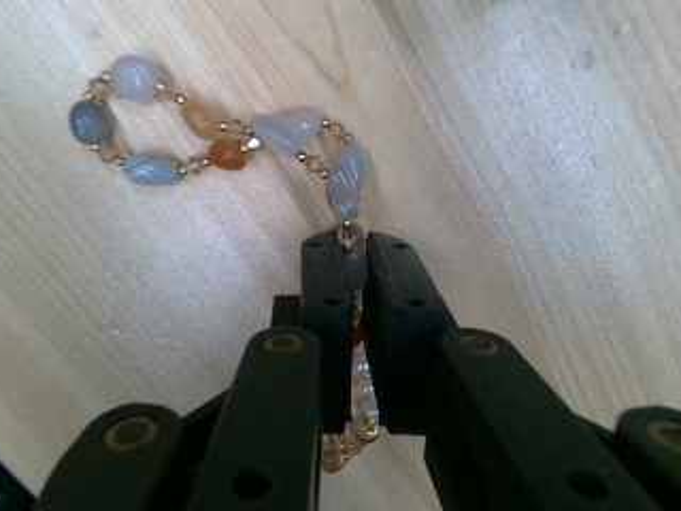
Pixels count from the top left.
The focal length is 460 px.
* **distance from camera to point <545, 211>:** 4.6 in
* **Euclidean point <88, 43>–point <577, 341>:** 5.6 in
* **point <186, 116> / point <120, 79> distance:** 0.7 in
